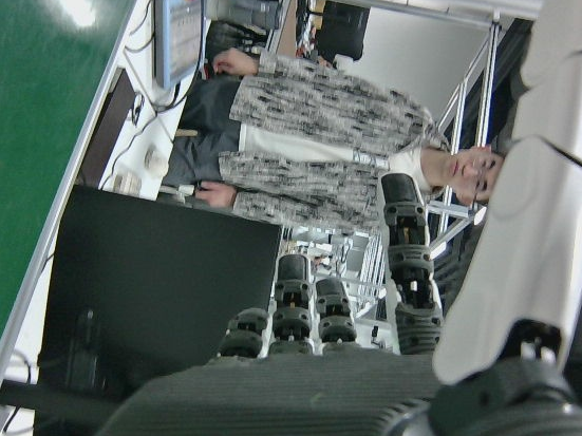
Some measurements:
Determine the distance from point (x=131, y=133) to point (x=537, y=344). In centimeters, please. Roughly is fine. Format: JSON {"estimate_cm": 102}
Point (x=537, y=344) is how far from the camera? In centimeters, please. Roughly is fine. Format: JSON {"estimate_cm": 9}
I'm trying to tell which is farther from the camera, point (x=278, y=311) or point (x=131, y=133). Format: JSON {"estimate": "point (x=131, y=133)"}
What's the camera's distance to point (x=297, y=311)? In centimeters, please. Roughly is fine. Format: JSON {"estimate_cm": 23}
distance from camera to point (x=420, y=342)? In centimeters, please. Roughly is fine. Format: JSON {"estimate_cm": 18}
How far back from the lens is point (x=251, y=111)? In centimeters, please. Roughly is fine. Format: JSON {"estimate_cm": 148}
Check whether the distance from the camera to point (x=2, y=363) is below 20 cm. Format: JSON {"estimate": false}
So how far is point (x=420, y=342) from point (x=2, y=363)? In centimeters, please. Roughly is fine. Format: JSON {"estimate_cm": 27}
